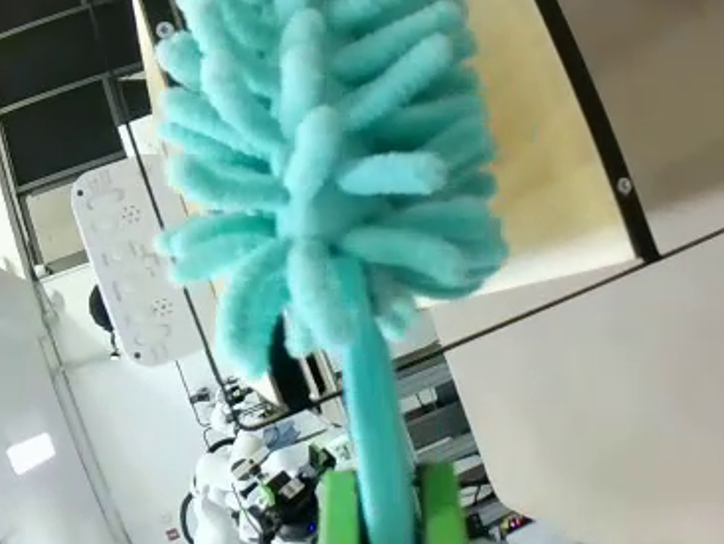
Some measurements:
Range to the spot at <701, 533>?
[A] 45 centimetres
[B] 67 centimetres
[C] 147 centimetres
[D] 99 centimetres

B

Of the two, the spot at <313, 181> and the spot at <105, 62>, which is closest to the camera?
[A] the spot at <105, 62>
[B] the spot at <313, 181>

B

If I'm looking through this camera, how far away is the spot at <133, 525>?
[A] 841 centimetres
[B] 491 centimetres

B

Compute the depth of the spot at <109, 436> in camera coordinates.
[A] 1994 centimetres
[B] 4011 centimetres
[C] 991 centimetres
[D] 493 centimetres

D

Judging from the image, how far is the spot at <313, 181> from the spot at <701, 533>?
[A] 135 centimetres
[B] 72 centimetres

B

